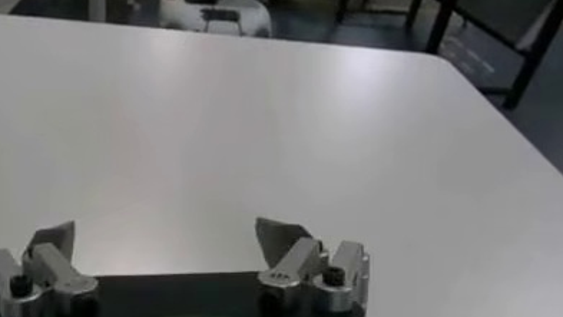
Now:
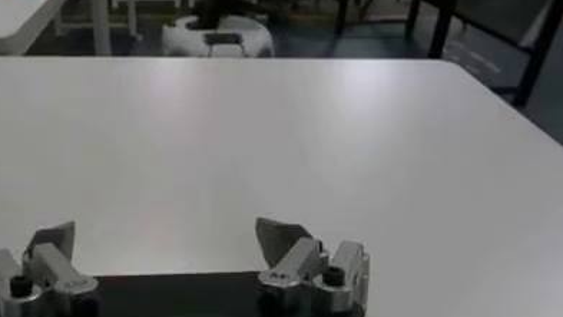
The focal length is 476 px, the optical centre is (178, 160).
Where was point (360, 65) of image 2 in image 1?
[355, 53]
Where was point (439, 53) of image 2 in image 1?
[435, 48]
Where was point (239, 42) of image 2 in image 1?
[237, 19]
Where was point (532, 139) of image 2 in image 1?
[518, 145]
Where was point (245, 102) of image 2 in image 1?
[230, 82]
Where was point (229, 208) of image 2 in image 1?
[200, 193]
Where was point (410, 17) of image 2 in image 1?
[411, 10]
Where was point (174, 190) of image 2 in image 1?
[144, 168]
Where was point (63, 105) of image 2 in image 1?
[40, 70]
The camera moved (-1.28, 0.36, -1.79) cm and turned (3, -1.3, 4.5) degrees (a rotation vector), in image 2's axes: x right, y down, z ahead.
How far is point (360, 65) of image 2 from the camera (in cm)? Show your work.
Same point in image 1: (355, 53)
Lens distortion: small
With the camera's turn undone = (355, 53) rotated by (-3, 1.3, -4.5) degrees = (357, 64)
Parallax in x = 357 - 360 = -3 px, too small to triangulate
Depth by eye ≈ 60.0 cm
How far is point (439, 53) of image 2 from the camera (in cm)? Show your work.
Same point in image 1: (435, 48)
Lens distortion: small
With the camera's turn undone = (435, 48) rotated by (-3, 1.3, -4.5) degrees = (437, 53)
Parallax in x = 437 - 439 = -2 px, too small to triangulate
Depth by eye ≈ 204.5 cm
